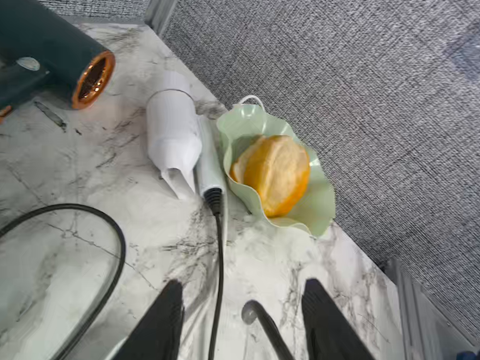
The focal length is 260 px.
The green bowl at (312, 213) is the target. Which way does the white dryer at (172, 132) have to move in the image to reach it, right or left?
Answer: Right
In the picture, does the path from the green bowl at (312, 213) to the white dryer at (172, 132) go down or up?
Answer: Up
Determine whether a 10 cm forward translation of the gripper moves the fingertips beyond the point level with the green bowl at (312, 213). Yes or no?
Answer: No
